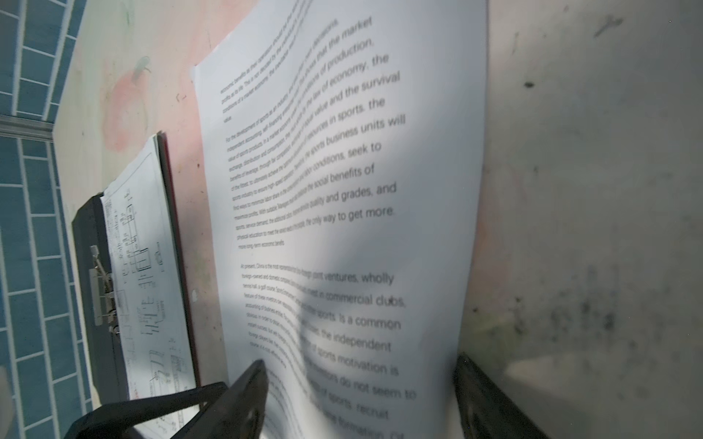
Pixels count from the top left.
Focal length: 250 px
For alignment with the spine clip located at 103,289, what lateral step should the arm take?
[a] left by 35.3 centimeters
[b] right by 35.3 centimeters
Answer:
a
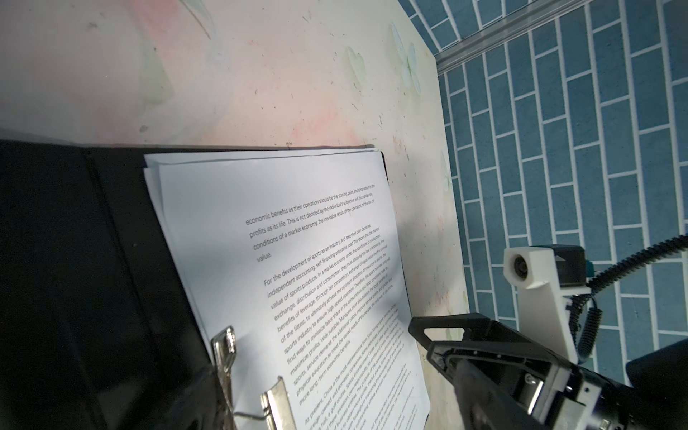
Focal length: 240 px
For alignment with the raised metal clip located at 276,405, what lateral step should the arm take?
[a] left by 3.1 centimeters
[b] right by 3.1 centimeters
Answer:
a
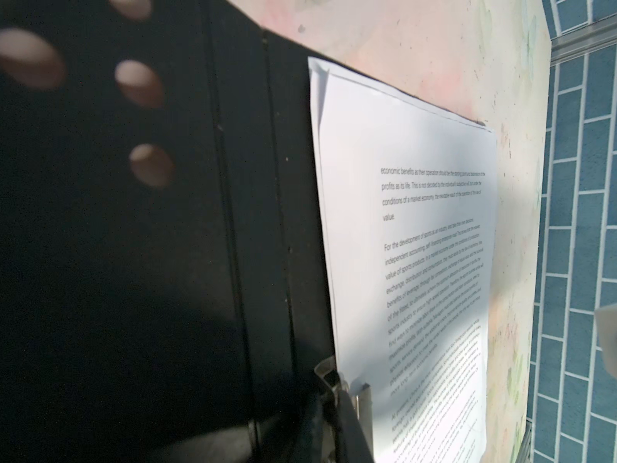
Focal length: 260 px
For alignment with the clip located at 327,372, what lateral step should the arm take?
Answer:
right by 0.1 centimeters
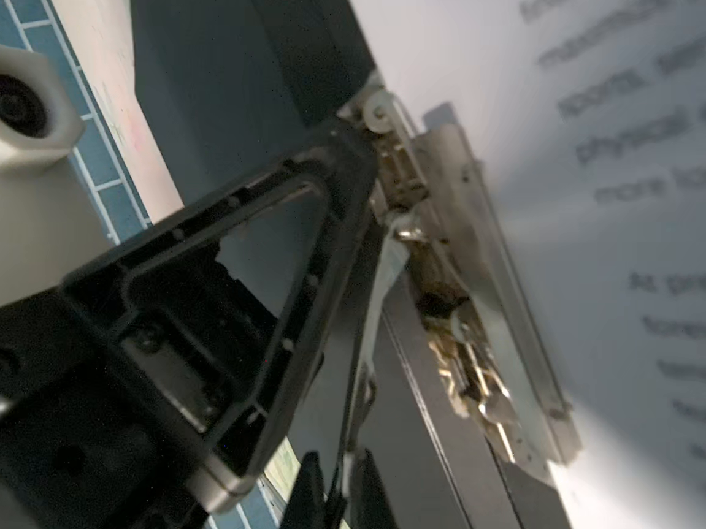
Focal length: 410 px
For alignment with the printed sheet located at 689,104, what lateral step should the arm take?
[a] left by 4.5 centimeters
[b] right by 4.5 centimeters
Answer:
b
